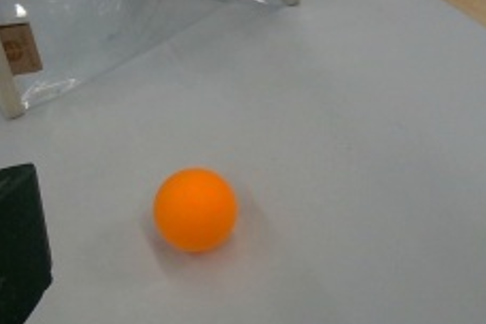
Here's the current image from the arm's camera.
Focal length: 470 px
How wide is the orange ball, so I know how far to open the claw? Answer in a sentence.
The width of the orange ball is 3.8 cm.
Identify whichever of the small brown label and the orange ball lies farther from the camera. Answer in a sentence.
Checking the small brown label against the orange ball, the farther from the camera turns out to be the small brown label.
